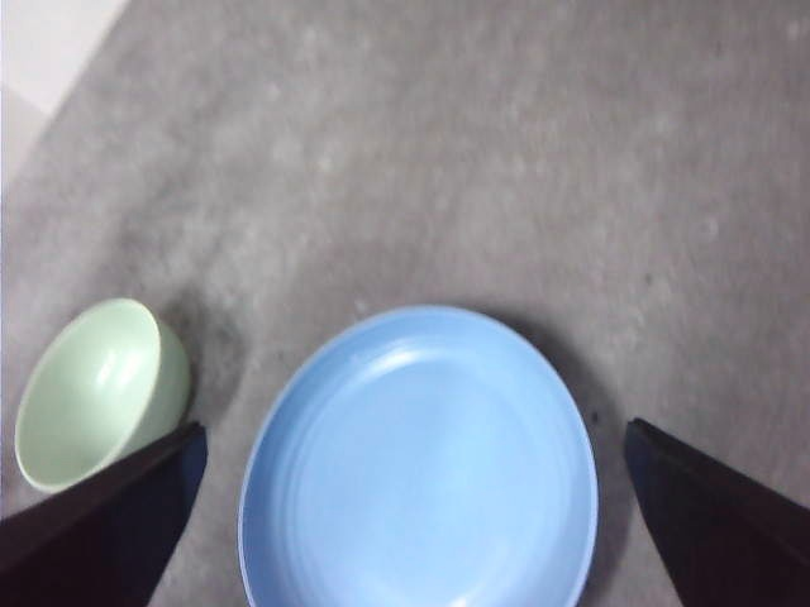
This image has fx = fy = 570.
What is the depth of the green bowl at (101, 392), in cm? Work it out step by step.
Real span ~ 14.7 cm
Edges: (15, 432), (181, 342)
Apparent span = sqrt((181 - 15)**2 + (432 - 342)**2) = 189 px
Depth = focal length * real span / apparent span = 570 * 14.7 / 189 = 44.3 cm
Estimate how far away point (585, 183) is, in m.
0.350
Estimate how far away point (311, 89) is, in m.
0.527
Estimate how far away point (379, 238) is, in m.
0.409
